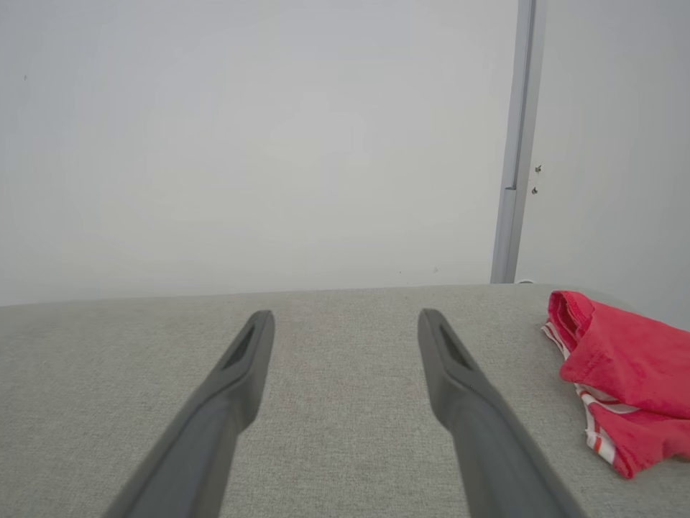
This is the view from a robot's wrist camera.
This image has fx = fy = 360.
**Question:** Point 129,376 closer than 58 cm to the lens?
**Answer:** yes

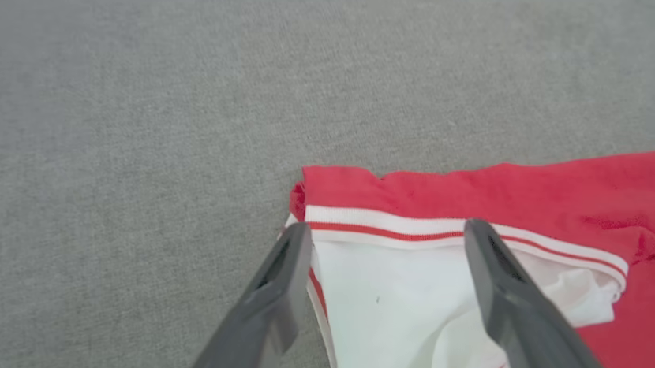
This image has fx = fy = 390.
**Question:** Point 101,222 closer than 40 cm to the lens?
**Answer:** yes

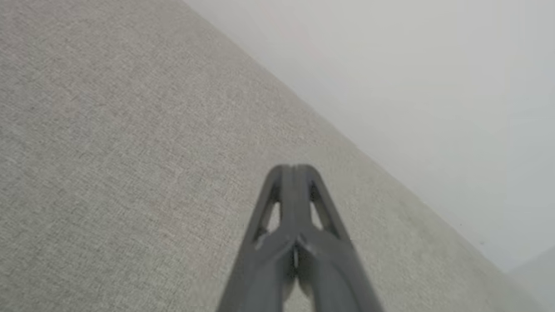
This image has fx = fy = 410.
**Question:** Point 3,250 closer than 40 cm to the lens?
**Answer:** yes

